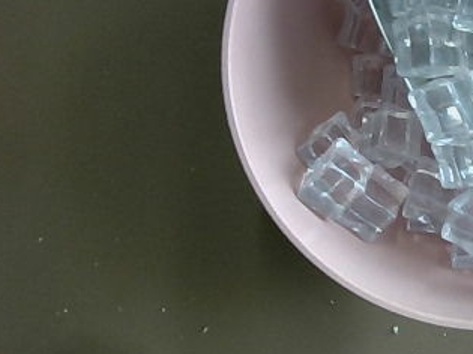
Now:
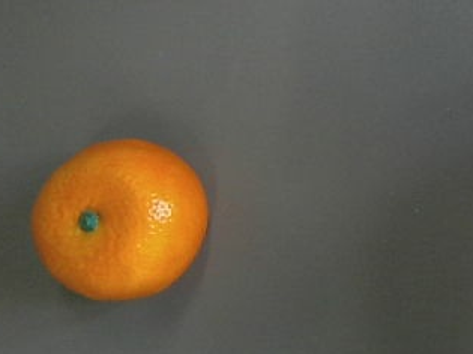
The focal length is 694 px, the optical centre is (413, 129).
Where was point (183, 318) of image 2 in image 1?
out of view
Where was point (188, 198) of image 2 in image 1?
out of view
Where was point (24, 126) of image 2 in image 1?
out of view
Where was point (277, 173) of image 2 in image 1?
out of view
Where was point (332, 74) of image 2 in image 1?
out of view
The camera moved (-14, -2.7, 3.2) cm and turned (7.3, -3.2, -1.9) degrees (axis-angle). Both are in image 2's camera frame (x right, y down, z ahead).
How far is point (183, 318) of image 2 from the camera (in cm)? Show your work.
In image 1: out of view, so can't triangulate
Estimated depth ≈ 34.1 cm
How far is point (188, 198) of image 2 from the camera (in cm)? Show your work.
In image 1: out of view, so can't triangulate
Estimated depth ≈ 31.5 cm
